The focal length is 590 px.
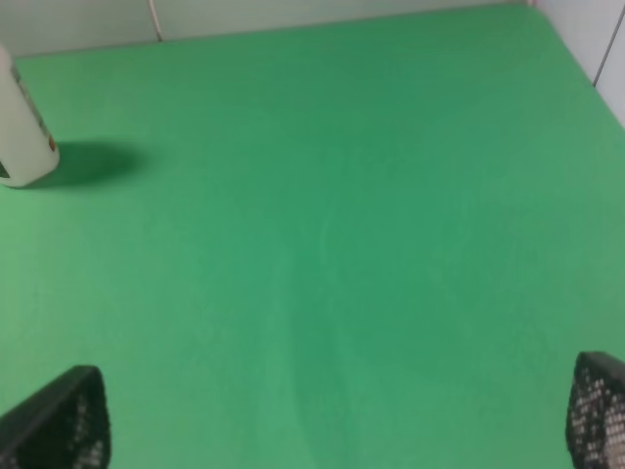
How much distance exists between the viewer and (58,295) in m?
0.421

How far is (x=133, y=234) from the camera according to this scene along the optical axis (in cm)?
45.7

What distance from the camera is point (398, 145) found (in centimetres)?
51.4

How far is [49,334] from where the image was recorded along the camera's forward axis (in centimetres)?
40.1

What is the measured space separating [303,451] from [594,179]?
31.7 centimetres

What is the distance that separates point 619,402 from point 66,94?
58.1 centimetres

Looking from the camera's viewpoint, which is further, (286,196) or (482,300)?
(286,196)

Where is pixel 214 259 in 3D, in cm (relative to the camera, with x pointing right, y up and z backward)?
(-7.1, -1.6, -43.8)

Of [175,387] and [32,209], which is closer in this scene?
[175,387]

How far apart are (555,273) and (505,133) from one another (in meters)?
0.153

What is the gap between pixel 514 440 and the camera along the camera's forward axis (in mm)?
342

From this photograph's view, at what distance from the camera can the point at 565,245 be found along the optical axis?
43.3 cm

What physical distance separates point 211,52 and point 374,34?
17.3 cm

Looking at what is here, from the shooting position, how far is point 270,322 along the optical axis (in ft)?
1.312

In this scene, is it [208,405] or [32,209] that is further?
[32,209]

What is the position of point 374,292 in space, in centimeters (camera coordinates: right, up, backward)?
(4.5, -3.8, -41.3)

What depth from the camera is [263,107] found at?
555 millimetres
